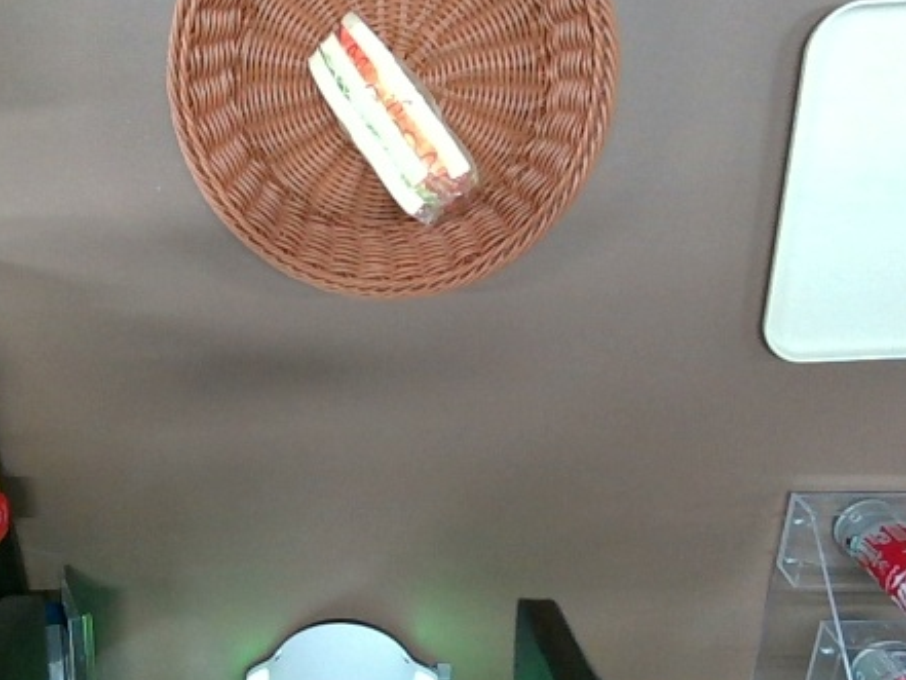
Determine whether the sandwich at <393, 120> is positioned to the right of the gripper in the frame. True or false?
True.

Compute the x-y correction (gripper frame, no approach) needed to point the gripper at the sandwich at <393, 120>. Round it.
Right 0.04 meters, then up 0.14 meters.

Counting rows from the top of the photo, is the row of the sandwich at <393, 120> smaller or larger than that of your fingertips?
Smaller.

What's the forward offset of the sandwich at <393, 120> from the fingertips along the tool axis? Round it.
Around 0.36 meters.

